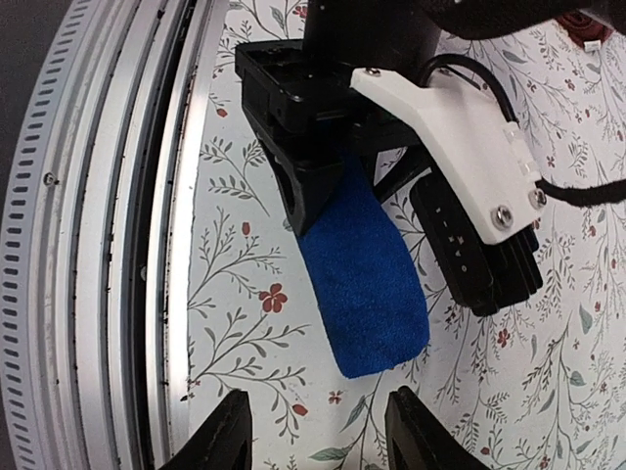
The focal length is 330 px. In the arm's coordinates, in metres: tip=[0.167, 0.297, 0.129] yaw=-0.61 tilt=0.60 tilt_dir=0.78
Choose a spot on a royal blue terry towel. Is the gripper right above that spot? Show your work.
Royal blue terry towel: at (355, 252)
Going straight down, the gripper lands at: (296, 340)
Error right in the image ≈ 0.028 m
Error up in the image ≈ 0.052 m
Image right, in the arm's axes = (cos(yaw), sin(yaw)) = (cos(-0.61), sin(-0.61)) = (0.820, -0.573)
Image up, in the arm's axes = (-sin(yaw), cos(yaw)) = (0.573, 0.820)
Move = error right × image right + error up × image up = 0.028 × (0.820, -0.573) + 0.052 × (0.573, 0.820) = (0.053, 0.027) m
New position = tip + move = (0.167, 0.297) + (0.053, 0.027) = (0.220, 0.324) m
Length of the move = √(0.053² + 0.027²) = 0.059 m
Lined up (within 0.02 m)? 0.059 ≥ 0.02, so no
